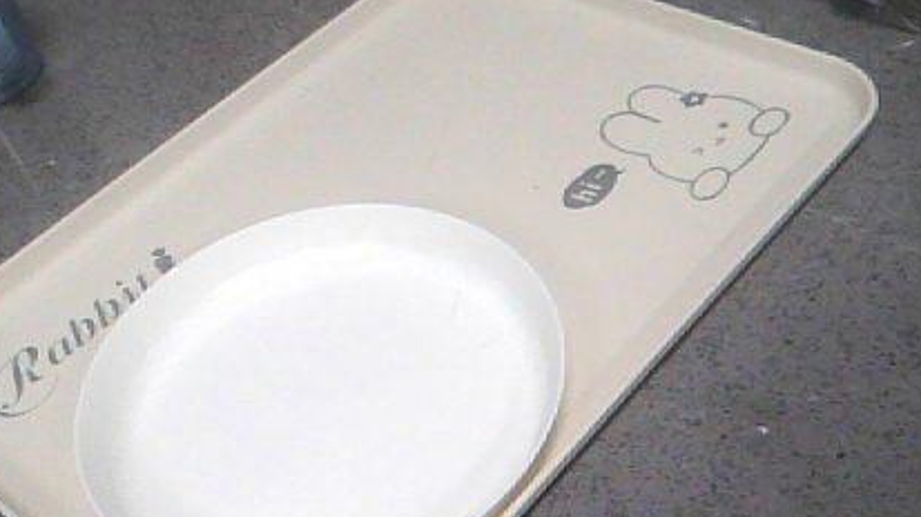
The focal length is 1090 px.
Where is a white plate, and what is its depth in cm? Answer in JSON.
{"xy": [331, 391], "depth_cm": 42.0}
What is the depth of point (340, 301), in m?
0.45
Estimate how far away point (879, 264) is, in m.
0.43
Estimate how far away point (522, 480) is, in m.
0.38
